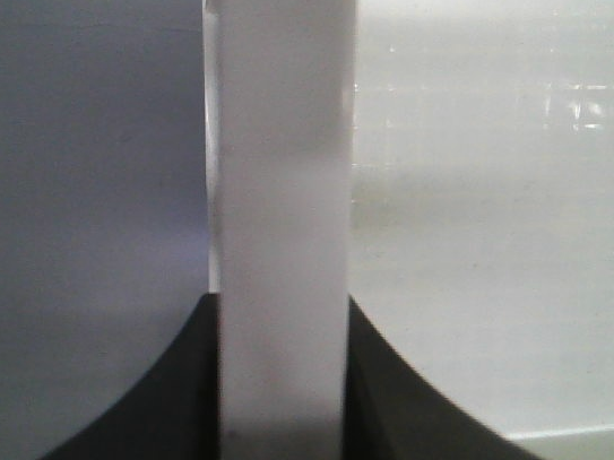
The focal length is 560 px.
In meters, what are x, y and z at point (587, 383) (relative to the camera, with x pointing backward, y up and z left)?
(-0.327, -0.084, -0.154)

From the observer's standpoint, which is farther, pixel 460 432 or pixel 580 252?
pixel 580 252

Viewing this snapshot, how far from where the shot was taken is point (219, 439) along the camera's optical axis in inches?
3.50

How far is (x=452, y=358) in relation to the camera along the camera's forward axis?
31.1cm

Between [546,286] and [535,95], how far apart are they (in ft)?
0.339

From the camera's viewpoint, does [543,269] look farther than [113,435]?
Yes

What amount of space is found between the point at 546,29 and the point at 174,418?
0.295m

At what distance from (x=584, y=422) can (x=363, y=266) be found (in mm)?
156

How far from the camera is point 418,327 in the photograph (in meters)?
0.306

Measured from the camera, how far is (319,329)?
85mm

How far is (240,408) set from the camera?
0.085 meters

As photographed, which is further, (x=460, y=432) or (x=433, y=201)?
(x=433, y=201)

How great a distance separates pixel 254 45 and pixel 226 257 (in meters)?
0.030

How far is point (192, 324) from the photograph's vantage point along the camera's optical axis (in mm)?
107

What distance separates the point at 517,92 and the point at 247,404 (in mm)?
267

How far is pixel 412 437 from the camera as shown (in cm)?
7.3

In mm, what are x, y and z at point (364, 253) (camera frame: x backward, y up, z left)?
(-297, -12, -30)

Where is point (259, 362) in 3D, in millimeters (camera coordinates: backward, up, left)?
(-84, -19, 7)

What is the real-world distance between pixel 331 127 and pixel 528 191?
10.13 inches

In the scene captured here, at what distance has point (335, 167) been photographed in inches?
3.15

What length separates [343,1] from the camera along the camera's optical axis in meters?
0.075
